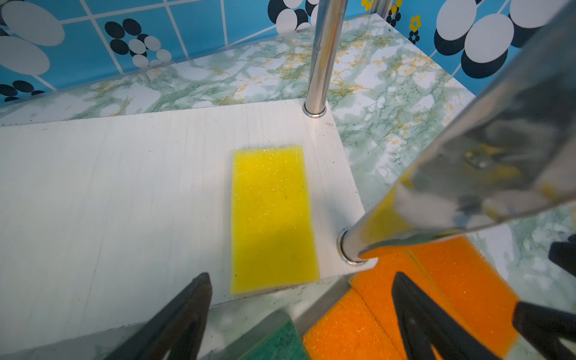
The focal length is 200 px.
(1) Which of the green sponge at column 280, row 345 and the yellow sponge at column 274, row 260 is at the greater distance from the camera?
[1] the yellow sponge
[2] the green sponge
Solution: 2
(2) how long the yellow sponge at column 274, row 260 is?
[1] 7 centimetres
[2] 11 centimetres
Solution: 2
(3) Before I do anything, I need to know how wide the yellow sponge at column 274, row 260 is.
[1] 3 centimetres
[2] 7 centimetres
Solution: 2
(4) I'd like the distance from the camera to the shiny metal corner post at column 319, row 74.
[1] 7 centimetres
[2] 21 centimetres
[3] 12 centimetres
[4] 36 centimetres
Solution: 2
